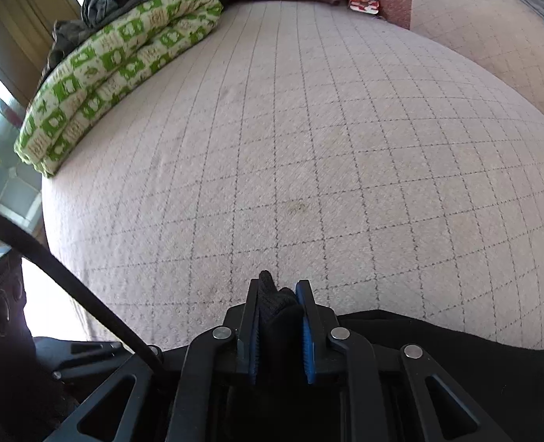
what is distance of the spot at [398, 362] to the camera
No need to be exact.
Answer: 6 centimeters
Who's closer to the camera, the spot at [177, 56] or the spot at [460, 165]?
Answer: The spot at [460, 165]
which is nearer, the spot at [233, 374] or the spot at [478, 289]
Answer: The spot at [233, 374]
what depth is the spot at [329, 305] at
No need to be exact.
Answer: 14 centimeters
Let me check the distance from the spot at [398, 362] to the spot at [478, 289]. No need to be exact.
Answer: 11 centimeters
